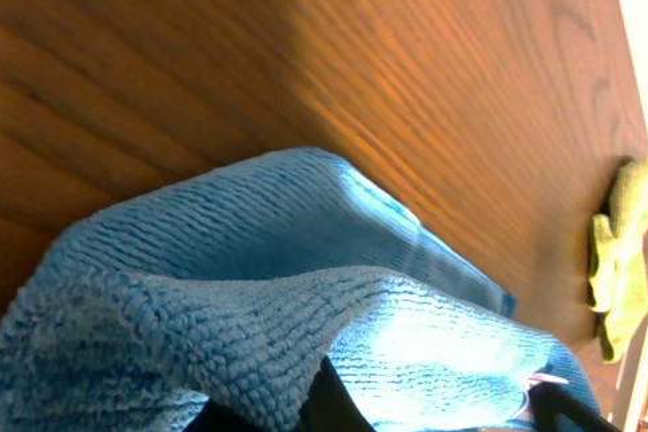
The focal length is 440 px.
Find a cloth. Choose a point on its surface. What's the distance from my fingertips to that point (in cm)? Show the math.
Where the fingertips would meet: pixel (273, 348), depth: about 9.5 cm
Cloth: pixel (616, 272), depth: about 47.5 cm
Ahead = object depth - fingertip depth = 47.5 - 9.5 = 38.0 cm
Right of the fingertips: about 37.6 cm
Down from the fingertips: about 5.2 cm
Straight-line distance = sqrt(ahead^2 + right^2 + down^2) = sqrt(38.0^2 + 37.6^2 + 5.2^2) = 53.7 cm
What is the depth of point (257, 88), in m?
0.13
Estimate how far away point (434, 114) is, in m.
0.20
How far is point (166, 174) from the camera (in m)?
0.12
